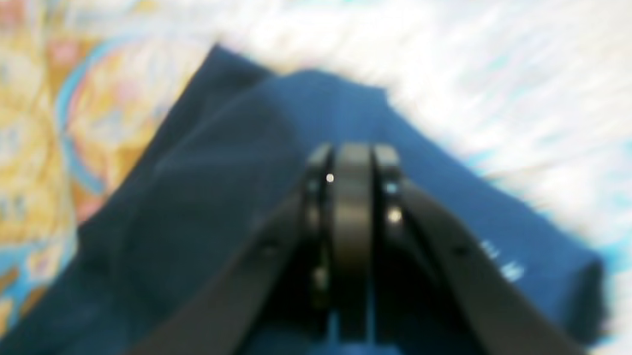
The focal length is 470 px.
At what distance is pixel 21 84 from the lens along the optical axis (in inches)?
8.17

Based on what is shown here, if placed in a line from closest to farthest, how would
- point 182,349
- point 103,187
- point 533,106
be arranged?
point 182,349, point 103,187, point 533,106

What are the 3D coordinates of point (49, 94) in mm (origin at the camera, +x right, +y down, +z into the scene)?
(-110, -34, 209)

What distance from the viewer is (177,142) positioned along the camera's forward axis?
214mm

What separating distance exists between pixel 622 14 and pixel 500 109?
0.108 meters

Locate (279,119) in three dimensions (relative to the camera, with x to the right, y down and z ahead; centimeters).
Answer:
(-1.6, -2.6, 22.1)

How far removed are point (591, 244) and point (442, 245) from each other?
0.705 feet

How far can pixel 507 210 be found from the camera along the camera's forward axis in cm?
24.2

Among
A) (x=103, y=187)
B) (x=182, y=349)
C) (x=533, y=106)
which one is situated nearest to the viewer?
(x=182, y=349)

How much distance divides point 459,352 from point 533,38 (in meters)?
0.241

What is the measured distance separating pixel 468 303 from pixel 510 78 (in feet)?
0.713

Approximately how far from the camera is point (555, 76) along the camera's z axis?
0.845ft

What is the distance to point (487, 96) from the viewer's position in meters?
0.248

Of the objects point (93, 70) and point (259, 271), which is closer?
point (259, 271)

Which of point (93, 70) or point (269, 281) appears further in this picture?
point (93, 70)

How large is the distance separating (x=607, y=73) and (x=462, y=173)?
114 millimetres

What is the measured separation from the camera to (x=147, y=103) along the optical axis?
0.708 ft

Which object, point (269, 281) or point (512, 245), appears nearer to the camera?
point (269, 281)

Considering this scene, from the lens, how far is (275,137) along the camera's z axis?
0.216 metres

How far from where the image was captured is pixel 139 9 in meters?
0.220

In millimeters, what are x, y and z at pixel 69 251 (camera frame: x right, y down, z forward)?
(-101, 31, 204)

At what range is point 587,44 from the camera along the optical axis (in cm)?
26.5

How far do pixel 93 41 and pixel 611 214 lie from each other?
0.277 meters
